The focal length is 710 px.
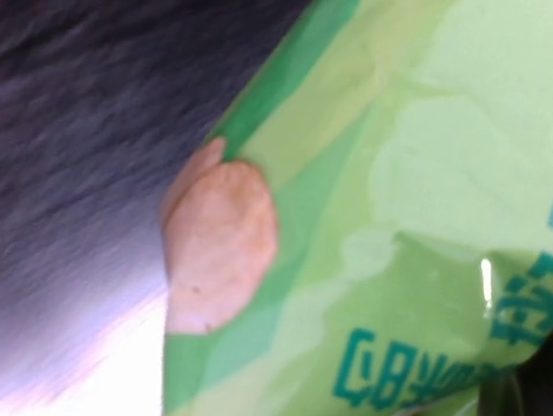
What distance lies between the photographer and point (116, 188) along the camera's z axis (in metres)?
0.280

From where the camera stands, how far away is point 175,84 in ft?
0.953

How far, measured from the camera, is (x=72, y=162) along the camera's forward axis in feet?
0.871

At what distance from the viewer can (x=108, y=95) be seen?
27.4cm

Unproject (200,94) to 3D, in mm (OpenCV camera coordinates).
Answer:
(-33, -48, 301)

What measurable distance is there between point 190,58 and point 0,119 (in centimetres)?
8.2

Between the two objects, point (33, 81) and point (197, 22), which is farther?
point (197, 22)

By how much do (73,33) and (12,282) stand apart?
94 millimetres

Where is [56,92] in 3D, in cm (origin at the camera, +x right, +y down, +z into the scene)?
(-8.1, -4.3, 25.9)

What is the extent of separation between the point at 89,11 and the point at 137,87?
35 millimetres

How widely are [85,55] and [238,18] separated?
0.237ft

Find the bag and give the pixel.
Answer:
(424, 200)

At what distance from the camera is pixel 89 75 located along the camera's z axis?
267 mm

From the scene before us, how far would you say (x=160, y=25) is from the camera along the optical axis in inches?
10.98

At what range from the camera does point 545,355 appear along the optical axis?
9.7 centimetres

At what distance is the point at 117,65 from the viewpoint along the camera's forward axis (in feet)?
0.901
